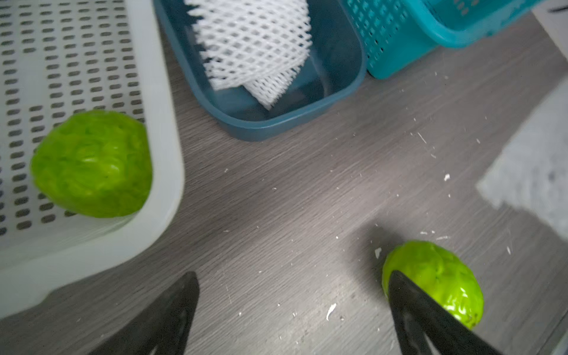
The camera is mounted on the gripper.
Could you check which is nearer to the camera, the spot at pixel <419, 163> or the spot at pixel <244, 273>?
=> the spot at pixel <244, 273>
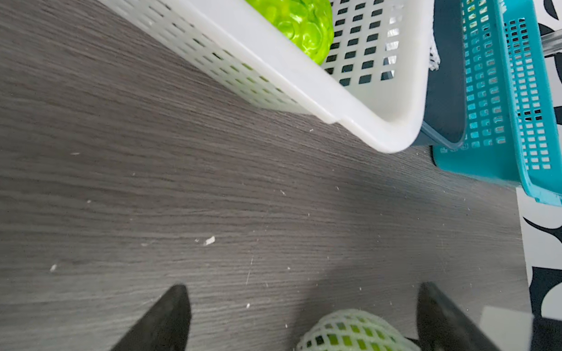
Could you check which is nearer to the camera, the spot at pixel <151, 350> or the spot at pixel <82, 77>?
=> the spot at pixel <151, 350>
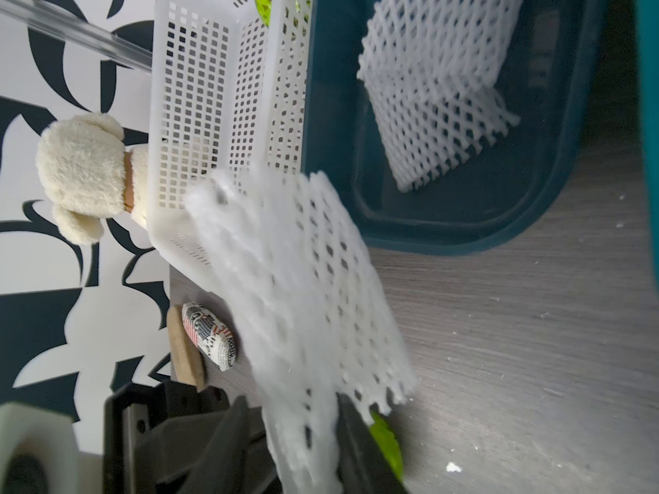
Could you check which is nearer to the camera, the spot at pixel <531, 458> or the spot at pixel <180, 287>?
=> the spot at pixel <531, 458>
